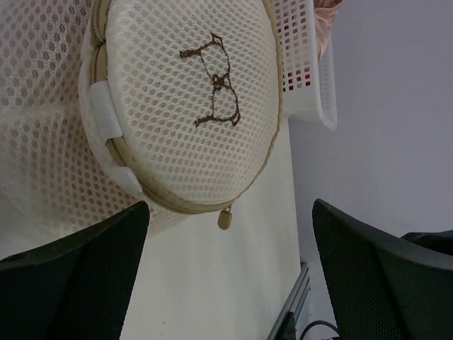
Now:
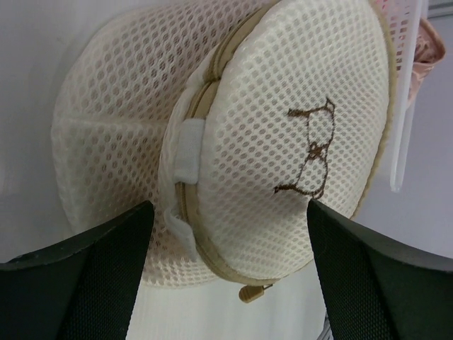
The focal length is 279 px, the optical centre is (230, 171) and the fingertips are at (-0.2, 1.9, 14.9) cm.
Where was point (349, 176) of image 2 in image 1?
[257, 95]
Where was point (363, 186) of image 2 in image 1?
[277, 103]
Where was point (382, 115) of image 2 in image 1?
[268, 35]
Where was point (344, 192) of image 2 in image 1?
[258, 109]
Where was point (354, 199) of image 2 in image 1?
[273, 115]
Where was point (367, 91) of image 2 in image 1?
[247, 18]
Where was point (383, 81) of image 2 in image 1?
[258, 5]
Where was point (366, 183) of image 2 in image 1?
[278, 99]
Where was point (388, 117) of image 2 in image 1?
[274, 36]
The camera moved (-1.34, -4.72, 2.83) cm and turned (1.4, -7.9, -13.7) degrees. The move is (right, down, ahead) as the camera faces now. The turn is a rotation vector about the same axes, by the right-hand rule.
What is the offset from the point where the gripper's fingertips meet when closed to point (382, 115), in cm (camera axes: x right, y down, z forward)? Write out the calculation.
Match in image 1: (268, 35)
Lens distortion: small
With the camera's turn undone = (268, 35) rotated by (-1.4, 7.9, 13.7) degrees = (339, 56)
Parallax in y = 56 - 115 = -59 px
Pixels from centre = 56 - 171 = -115 px
Depth = (focal length * move down - pixels from centre * move ahead) / parallax = (279 * (-4.72) - (-115) * 2.83) / (-59) = (-1316.88 - (-325.45)) / (-59) = -991.43 / (-59) = 16.8 cm
Right of the camera = (x - centre x) * depth / focal length = (382 - 230) * 16.8 / 279 = 9.2 cm
Down from the camera = (y - centre y) * depth / focal length = (115 - 171) * 16.8 / 279 = -3.4 cm
Offset = (right, down, depth) - fingertips = (9.2, -3.4, 16.8) - (-0.2, 1.9, 14.9) = (9.4, -5.3, 1.9) cm
If I closed now, would that point be between the fingertips? no
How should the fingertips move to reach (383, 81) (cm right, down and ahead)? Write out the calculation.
Match in image 1: (258, 5)
Lens distortion: small
With the camera's turn undone = (258, 5) rotated by (-1.4, 7.9, 13.7) degrees = (336, 25)
Parallax in y = 25 - 81 = -56 px
Pixels from centre = 25 - 171 = -146 px
Depth = (focal length * move down - pixels from centre * move ahead) / parallax = (279 * (-4.72) - (-146) * 2.83) / (-56) = (-1316.88 - (-413.18)) / (-56) = -903.7 / (-56) = 16.1 cm
Right of the camera = (x - centre x) * depth / focal length = (383 - 230) * 16.1 / 279 = 8.8 cm
Down from the camera = (y - centre y) * depth / focal length = (81 - 171) * 16.1 / 279 = -5.2 cm
Offset = (right, down, depth) - fingertips = (8.8, -5.2, 16.1) - (-0.2, 1.9, 14.9) = (9.0, -7.1, 1.2) cm
If I closed now, would that point be between the fingertips? no
